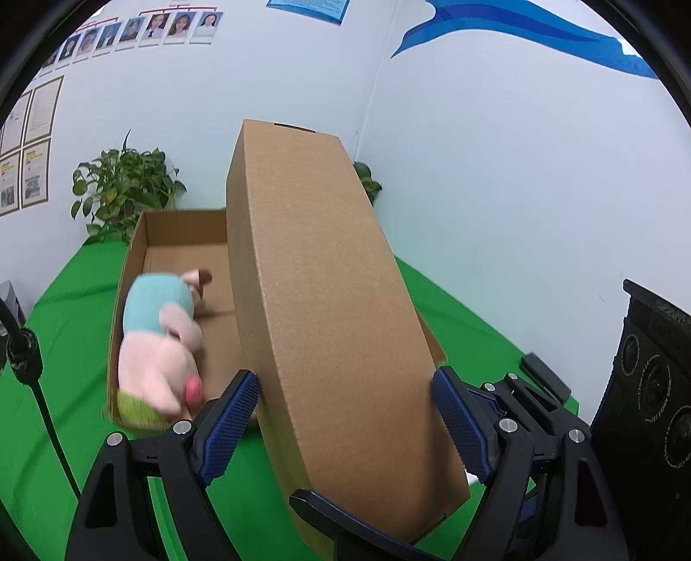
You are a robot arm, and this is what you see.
### From the camera, how far is the surface at <344, 287>, in cm? A rough figure will do.
13 centimeters

### Please report the distance between the lens and the surface at <381, 205>. In cm, please. A rough figure will do.
110 centimeters

### Say whether the surface at <371, 335> is located less than 23 centimeters from the camera that shot this. True or false?
True

